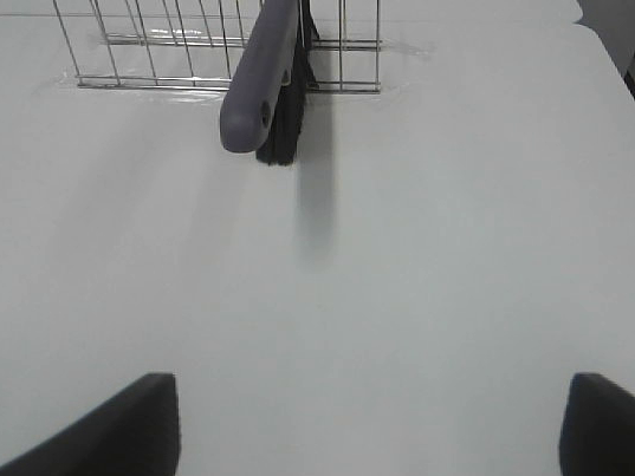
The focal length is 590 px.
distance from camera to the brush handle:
15.3 inches
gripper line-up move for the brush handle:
2.5 inches to the left, then 2.1 inches up
